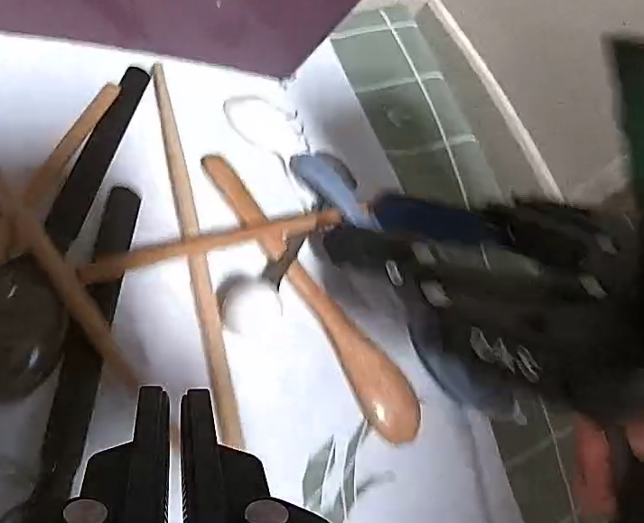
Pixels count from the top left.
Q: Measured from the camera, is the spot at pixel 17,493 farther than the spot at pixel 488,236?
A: No.
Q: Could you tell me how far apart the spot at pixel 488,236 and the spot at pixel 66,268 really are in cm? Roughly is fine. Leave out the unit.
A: 17
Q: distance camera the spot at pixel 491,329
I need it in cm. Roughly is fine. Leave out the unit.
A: 16
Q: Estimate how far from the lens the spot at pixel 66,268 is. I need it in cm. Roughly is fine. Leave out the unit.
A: 16
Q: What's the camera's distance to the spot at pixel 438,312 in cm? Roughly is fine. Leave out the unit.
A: 17
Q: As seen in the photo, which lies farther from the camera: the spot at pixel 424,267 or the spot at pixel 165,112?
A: spot at pixel 165,112
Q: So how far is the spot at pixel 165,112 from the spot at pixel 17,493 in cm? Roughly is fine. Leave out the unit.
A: 16
